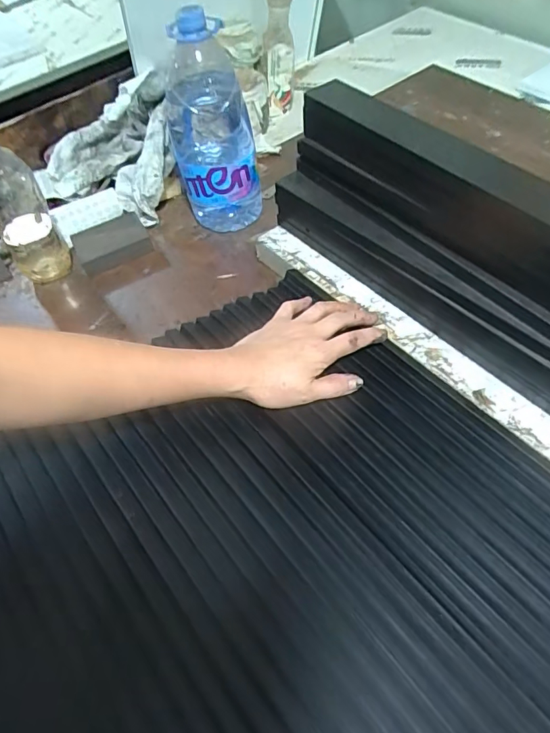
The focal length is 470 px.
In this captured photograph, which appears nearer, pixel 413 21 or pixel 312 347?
pixel 312 347

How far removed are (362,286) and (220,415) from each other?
222mm

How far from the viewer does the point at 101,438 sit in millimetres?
441

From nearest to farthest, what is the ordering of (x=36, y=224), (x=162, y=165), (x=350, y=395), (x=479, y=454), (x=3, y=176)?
(x=479, y=454) < (x=350, y=395) < (x=3, y=176) < (x=36, y=224) < (x=162, y=165)

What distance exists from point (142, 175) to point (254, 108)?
0.785 feet

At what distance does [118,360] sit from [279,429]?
0.16m

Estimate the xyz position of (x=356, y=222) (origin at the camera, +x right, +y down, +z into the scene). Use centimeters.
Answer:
(8.3, -14.5, 48.0)

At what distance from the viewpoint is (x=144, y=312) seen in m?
0.61

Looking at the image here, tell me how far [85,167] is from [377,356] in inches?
21.01

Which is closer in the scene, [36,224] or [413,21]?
[36,224]

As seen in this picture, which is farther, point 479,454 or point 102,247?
point 102,247

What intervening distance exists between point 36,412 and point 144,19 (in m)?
0.63

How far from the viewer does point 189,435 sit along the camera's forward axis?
0.45m

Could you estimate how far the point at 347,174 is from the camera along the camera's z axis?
0.47 m

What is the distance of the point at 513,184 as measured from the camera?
1.145 feet

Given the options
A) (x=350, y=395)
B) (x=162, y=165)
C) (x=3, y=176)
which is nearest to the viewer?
(x=350, y=395)

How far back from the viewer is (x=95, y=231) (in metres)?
0.66

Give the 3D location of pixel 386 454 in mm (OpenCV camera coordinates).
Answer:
(100, 79, 421)

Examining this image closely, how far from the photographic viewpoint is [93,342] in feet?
1.26

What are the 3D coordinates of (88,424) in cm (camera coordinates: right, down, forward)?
(-17.5, 5.5, 44.4)

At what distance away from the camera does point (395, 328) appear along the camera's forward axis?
1.637 feet

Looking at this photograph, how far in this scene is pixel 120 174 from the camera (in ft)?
2.28

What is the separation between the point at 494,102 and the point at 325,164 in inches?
17.77
